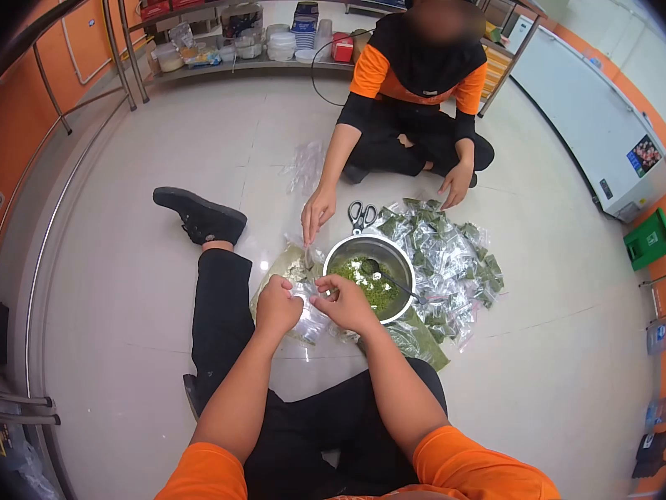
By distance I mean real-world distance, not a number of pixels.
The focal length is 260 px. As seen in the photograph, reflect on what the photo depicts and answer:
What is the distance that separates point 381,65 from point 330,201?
1.351 feet

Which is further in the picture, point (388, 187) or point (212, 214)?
point (388, 187)

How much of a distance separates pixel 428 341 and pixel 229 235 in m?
0.578

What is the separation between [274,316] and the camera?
42.3cm

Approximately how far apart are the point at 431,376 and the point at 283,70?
129.5cm

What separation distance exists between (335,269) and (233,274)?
0.260 meters

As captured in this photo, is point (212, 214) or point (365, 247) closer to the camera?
point (212, 214)

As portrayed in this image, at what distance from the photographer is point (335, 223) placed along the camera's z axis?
0.743 m

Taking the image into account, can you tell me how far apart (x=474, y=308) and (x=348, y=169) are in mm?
570

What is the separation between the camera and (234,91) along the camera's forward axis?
3.068ft

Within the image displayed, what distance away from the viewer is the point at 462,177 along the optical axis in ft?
2.090

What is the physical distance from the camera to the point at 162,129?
0.787 metres

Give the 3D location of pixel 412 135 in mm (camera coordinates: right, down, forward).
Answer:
(263, -387, 776)

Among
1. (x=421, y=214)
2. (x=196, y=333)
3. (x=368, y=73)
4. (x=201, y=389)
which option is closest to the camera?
(x=201, y=389)

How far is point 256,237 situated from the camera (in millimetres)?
696

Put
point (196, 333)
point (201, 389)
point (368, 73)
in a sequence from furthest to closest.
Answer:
1. point (368, 73)
2. point (196, 333)
3. point (201, 389)

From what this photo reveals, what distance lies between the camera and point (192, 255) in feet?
1.984

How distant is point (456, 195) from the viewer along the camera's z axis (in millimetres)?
666

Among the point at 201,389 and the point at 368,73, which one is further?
the point at 368,73

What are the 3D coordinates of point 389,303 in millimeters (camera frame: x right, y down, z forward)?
(150, 141, 662)

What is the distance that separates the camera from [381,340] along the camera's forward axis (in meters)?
0.408

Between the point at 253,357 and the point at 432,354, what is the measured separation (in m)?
0.431

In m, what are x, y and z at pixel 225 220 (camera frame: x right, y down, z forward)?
(-0.280, -0.077, 0.625)
